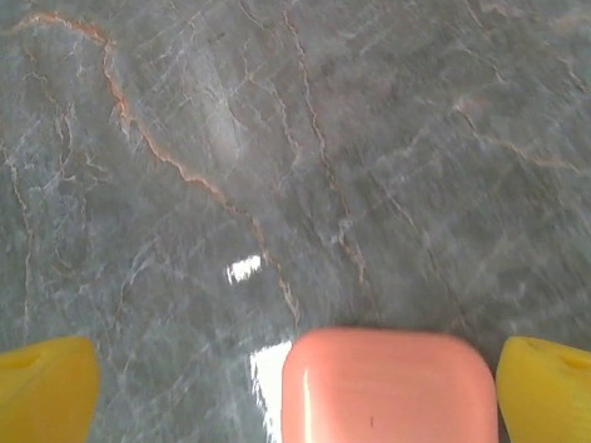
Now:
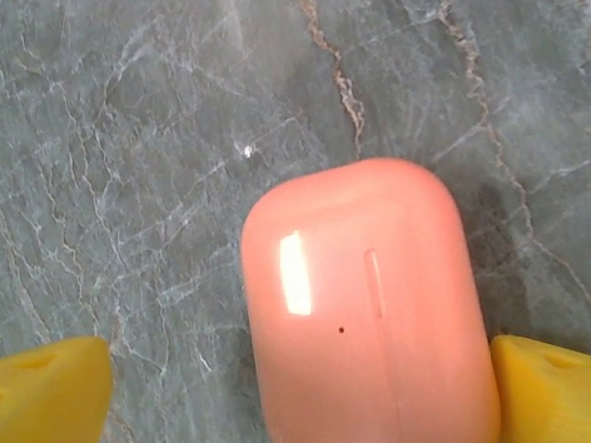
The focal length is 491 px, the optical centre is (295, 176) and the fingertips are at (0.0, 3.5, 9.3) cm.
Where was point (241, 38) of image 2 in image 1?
[215, 254]
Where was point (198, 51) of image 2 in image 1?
[186, 263]
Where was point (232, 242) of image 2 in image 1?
[219, 404]
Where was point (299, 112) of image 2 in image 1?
[257, 306]
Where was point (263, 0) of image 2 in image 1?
[228, 227]
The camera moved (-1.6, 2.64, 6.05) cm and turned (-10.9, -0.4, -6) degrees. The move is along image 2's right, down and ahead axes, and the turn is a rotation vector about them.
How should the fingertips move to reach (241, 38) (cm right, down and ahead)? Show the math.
Same point in image 1: (215, 254)
Lens distortion: small
Without the rotation = (215, 254) rotated by (10.9, 0.4, 6) degrees = (217, 152)
Parallax in y = 152 − 38 = 114 px
Pixels from centre = 152 − 176 = -24 px
Depth = (focal length × move down − pixels from centre × move ahead) ÷ parallax = (491 × 2.64 − (-24) × 6.05) ÷ 114 = (1296.24 − (-145.2)) ÷ 114 = 1441.44 ÷ 114 = 12.6 cm
Right of the camera = (x − centre x) × depth ÷ focal length = (241 − 295) × 12.6 ÷ 491 = -1.4 cm
Down from the camera = (y − centre y) × depth ÷ focal length = (38 − 176) × 12.6 ÷ 491 = -3.5 cm
From the fingertips = (right, down, depth) − fingertips = (-1.4, -3.5, 12.6) − (0.0, 3.5, 9.3) = (-1.4, -7.0, 3.3) cm
Would the fingertips close on that exact spot? no
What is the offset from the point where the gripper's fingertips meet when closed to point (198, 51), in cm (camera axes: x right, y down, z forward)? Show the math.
Same point in image 1: (186, 263)
Lens distortion: small
Without the rotation = (186, 263) rotated by (10.9, 0.4, 6) degrees = (187, 157)
Parallax in y = 157 − 51 = 106 px
Pixels from centre = 157 − 176 = -19 px
Depth = (focal length × move down − pixels from centre × move ahead) ÷ parallax = (491 × 2.64 − (-19) × 6.05) ÷ 106 = (1296.24 − (-114.95)) ÷ 106 = 1411.19 ÷ 106 = 13.3 cm
Right of the camera = (x − centre x) × depth ÷ focal length = (198 − 295) × 13.3 ÷ 491 = -2.6 cm
Down from the camera = (y − centre y) × depth ÷ focal length = (51 − 176) × 13.3 ÷ 491 = -3.4 cm
From the fingertips = (right, down, depth) − fingertips = (-2.6, -3.4, 13.3) − (0.0, 3.5, 9.3) = (-2.6, -6.9, 4.0) cm
Would the fingertips close on that exact spot? no
